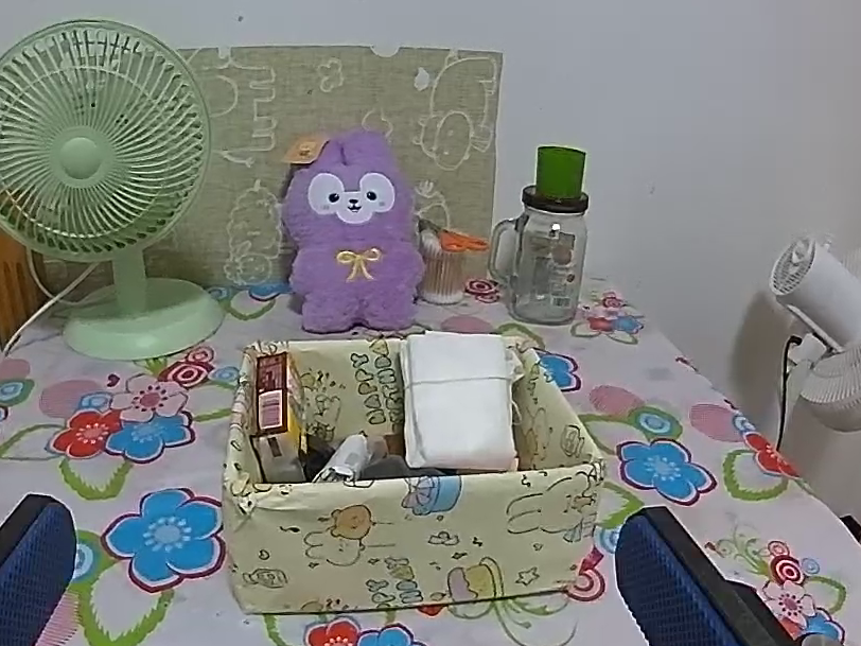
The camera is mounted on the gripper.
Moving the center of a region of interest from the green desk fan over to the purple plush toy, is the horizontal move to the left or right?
Right
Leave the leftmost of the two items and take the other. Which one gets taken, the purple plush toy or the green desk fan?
The purple plush toy
